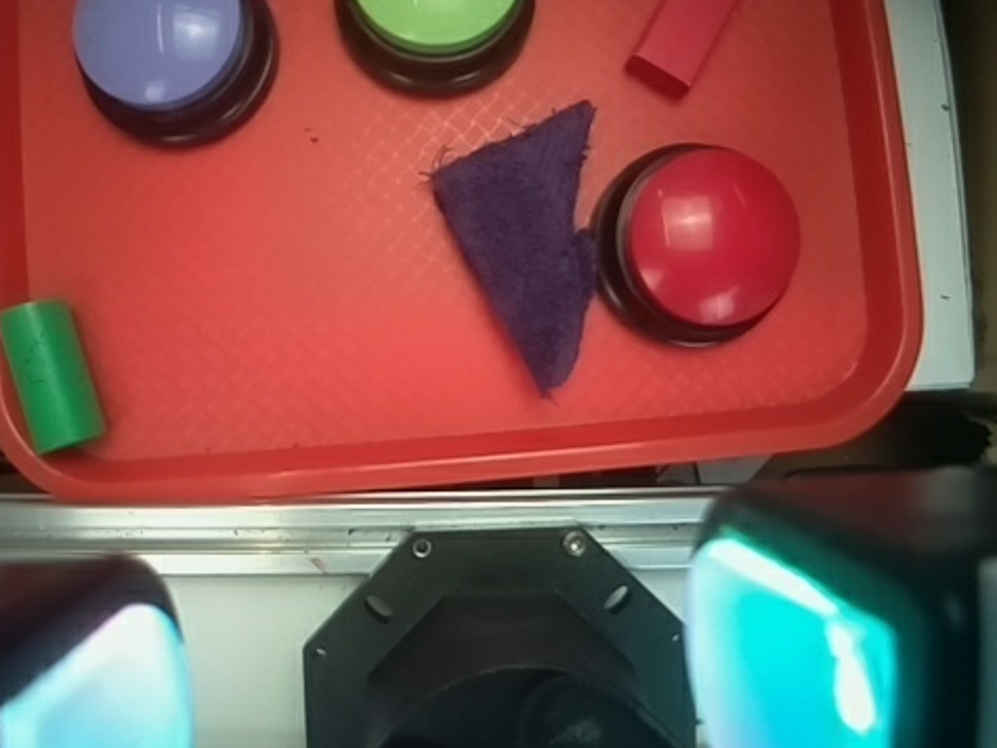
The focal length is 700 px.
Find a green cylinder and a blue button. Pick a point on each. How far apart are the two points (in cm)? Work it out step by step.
Green cylinder: pixel (51, 375), depth ≈ 27.6 cm
Blue button: pixel (162, 30), depth ≈ 27.3 cm
Gap across the image ≈ 14.7 cm
Depth gap = 27.6 - 27.3 = 0.3 cm
Straight-line distance = √(gap across the image² + depth gap²) = √(14.7² + 0.3²) = 14.7 cm
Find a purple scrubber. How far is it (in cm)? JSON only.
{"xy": [527, 246], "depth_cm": 28.8}
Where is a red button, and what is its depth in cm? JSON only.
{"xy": [706, 234], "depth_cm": 27.8}
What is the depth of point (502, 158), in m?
0.29
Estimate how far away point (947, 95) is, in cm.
33.8
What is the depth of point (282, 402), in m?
0.30
